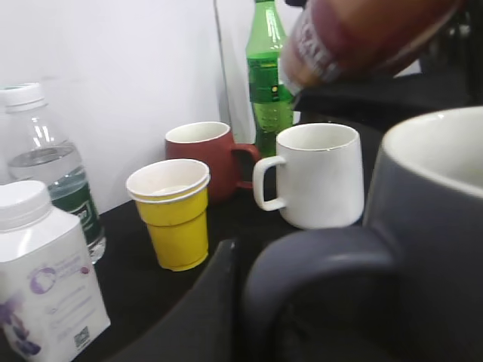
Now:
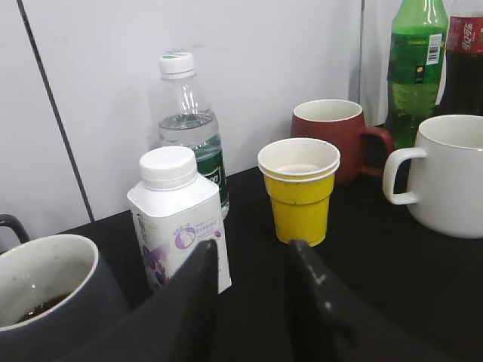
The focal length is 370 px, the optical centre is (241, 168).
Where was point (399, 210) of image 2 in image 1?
[273, 216]
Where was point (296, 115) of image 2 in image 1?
[168, 140]
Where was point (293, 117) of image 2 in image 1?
[166, 142]
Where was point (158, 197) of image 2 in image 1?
[3, 239]
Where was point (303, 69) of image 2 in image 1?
[170, 95]
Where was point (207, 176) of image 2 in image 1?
[74, 212]
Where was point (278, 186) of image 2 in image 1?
[151, 209]
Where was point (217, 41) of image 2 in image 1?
[73, 72]
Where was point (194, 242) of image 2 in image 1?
[55, 283]
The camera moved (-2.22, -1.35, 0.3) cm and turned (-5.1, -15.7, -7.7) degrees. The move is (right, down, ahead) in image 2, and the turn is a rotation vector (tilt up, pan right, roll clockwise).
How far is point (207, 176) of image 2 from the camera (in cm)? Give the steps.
Match in image 1: (74, 212)
Lens distortion: small
Corrected for the turn = (74, 212) rotated by (5.1, 15.7, 7.7) degrees = (184, 162)
Parallax in x = 184 - 207 = -23 px
Pixels from centre = 184 - 241 = -57 px
Depth = (focal length · move right - pixels from centre · move ahead) / parallax = (370 · (-2.22) - (-57) · 0.3) / (-23) = (-821.4 - (-17.1)) / (-23) = -804.3 / (-23) = 35.0 cm
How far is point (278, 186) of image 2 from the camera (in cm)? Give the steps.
Match in image 1: (151, 209)
Lens distortion: small
Corrected for the turn = (151, 209) rotated by (5.1, 15.7, 7.7) degrees = (252, 170)
Parallax in x = 252 - 278 = -26 px
Pixels from centre = 252 - 241 = 11 px
Depth = (focal length · move right - pixels from centre · move ahead) / parallax = (370 · (-2.22) - 11 · 0.3) / (-26) = (-821.4 - 3.3) / (-26) = -824.7 / (-26) = 31.7 cm
